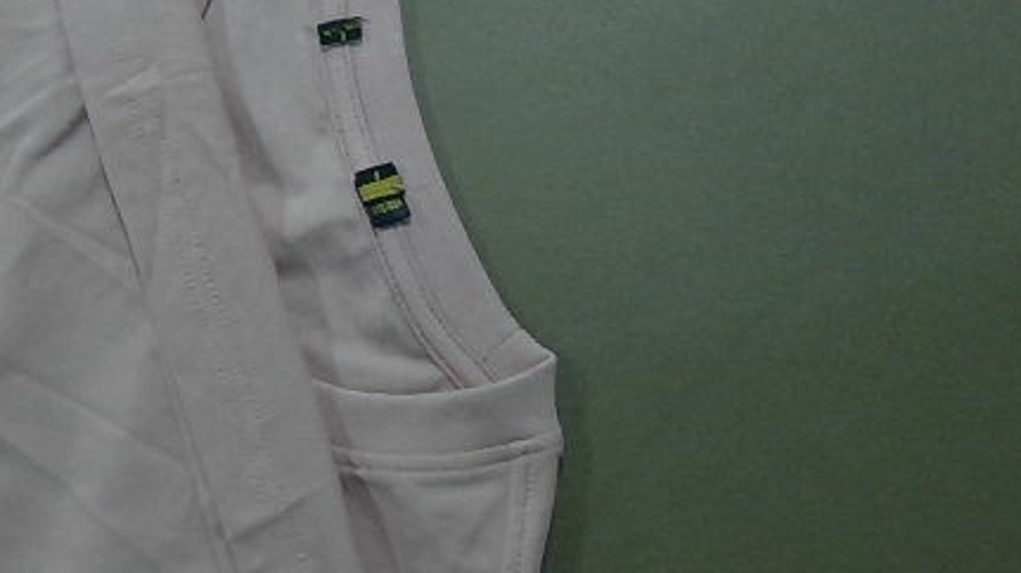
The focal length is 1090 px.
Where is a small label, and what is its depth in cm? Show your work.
Position in the image: (380, 188)
Opposite edges: (373, 166), (392, 222)
Size in pixels = √((392 − 373)² + (222 − 166)²) = 59 px
Physical size ≈ 1.7 cm
Depth = focal length × physical size / size in pixels = 1090 × 1.7 / 59 = 31.4 cm
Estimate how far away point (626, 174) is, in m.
0.294
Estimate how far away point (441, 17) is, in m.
0.309
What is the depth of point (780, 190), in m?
0.286
